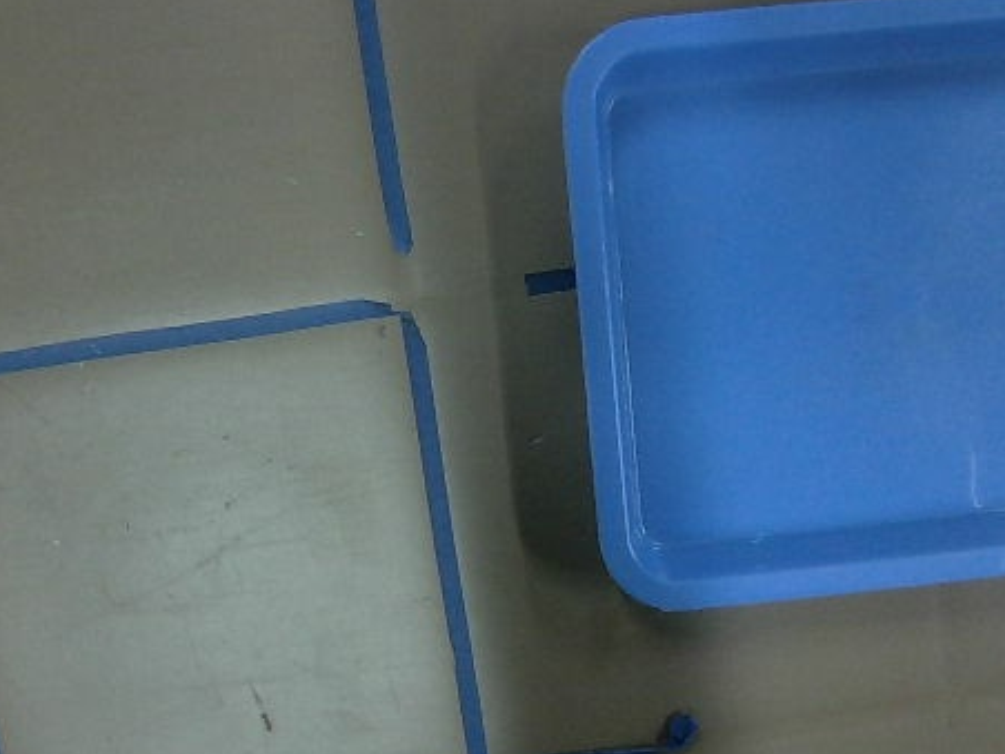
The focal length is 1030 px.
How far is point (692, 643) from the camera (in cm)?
51.6
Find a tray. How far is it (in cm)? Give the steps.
Position in the image: (870, 221)
Edge pixels: (859, 1), (909, 584)
Apparent size = sqrt((909 - 859)^2 + (584 - 1)^2) = 585 px
Physical size: about 26.3 cm
Depth = focal length * physical size / apparent size = 1030 * 26.3 / 585 = 46.3 cm
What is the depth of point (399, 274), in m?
0.49
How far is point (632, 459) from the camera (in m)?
0.49
